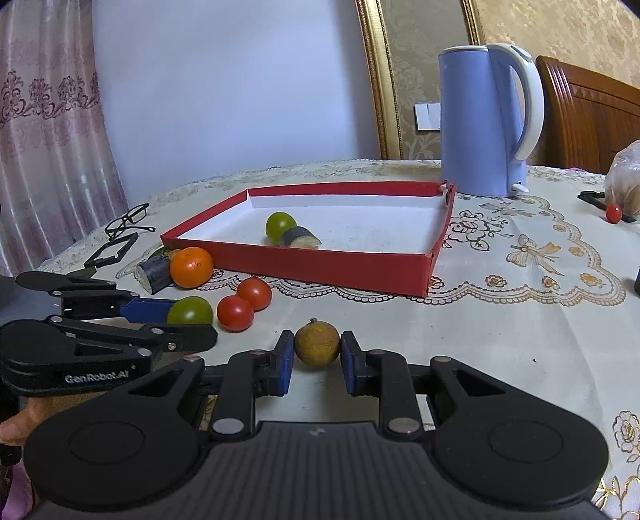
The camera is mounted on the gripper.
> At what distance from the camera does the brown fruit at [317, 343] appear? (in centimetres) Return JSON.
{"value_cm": 13.1}
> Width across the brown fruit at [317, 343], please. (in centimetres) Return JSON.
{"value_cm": 2.2}
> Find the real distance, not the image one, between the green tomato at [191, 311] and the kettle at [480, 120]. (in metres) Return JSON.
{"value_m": 0.424}
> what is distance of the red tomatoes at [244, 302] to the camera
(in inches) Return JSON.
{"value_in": 8.4}
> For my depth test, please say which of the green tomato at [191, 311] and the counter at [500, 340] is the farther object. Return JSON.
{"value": "green tomato"}
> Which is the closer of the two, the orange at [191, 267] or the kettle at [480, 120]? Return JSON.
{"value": "orange"}
